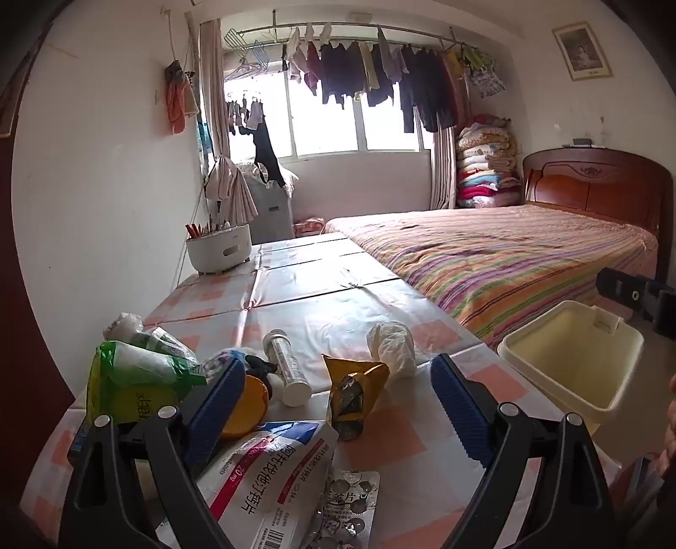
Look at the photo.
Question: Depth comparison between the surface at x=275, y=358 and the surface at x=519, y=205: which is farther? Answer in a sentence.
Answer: The surface at x=519, y=205 is the farther one.

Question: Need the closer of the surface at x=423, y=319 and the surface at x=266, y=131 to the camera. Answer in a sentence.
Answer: It's the surface at x=423, y=319.

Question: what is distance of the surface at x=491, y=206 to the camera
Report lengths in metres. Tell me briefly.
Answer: 2.19 m.

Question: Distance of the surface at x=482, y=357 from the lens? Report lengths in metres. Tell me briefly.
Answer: 0.24 m.

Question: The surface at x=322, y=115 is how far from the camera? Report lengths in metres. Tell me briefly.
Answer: Depth: 2.43 m.

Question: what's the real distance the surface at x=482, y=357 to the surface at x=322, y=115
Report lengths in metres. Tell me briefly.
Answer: Close to 2.97 m.

